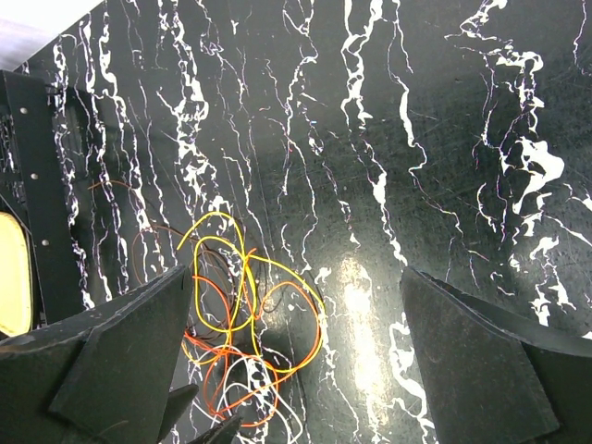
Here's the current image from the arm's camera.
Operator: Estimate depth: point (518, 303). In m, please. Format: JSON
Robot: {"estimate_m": 0.286}
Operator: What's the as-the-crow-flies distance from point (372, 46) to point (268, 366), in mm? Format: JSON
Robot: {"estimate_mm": 344}
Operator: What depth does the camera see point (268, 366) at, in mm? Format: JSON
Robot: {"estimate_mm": 403}
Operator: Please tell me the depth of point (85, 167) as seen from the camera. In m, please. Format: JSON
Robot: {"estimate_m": 0.536}
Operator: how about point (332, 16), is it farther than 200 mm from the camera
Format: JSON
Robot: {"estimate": true}
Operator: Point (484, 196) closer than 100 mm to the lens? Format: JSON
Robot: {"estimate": false}
